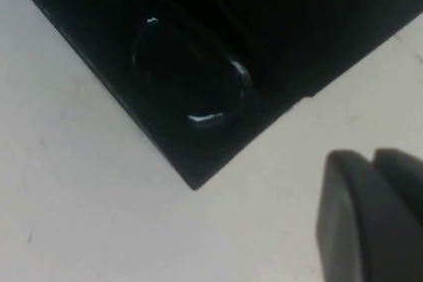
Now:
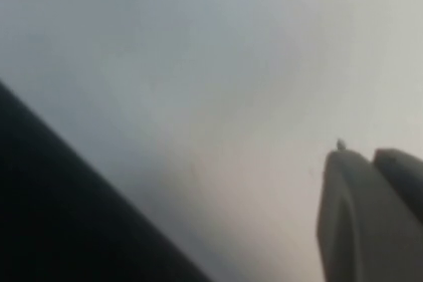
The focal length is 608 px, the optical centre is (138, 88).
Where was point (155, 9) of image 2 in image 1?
out of view
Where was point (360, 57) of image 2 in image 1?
out of view
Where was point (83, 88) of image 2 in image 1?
out of view
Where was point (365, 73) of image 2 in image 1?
out of view
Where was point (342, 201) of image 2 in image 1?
on the gripper
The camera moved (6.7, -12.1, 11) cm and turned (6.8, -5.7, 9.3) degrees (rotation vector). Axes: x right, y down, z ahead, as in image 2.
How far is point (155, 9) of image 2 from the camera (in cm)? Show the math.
In image 1: out of view, so can't triangulate
Estimated depth ~ 23.0 cm
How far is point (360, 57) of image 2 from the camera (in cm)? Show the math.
In image 1: out of view, so can't triangulate
Estimated depth ~ 21.3 cm
